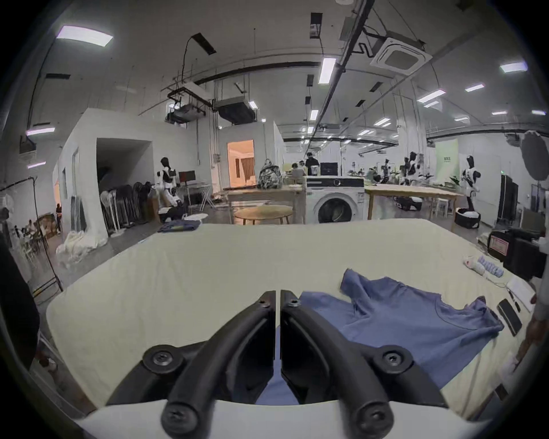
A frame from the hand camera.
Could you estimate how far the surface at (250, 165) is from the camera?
6668 mm.
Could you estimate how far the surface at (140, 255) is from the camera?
608 mm.
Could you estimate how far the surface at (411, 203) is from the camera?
3226 mm.
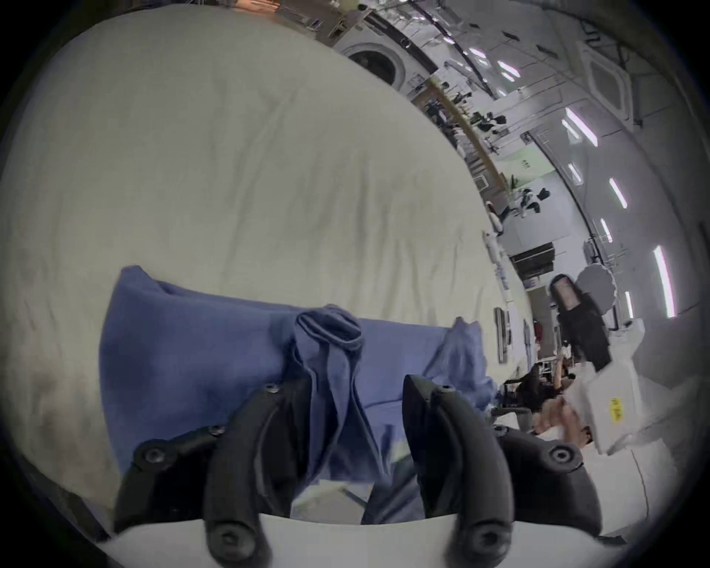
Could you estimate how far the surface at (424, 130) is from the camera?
611 mm.
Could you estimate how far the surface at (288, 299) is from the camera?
157 mm.
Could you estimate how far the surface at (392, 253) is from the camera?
257 mm.
